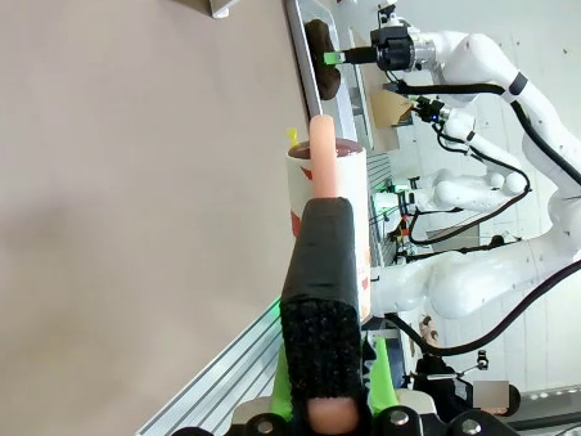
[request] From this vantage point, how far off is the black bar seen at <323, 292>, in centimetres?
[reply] 10
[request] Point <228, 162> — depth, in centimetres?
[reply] 51
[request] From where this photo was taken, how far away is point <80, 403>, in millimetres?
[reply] 261
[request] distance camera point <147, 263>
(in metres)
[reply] 0.35
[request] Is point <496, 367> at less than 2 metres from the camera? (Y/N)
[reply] N
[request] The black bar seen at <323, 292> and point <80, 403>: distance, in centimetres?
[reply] 24
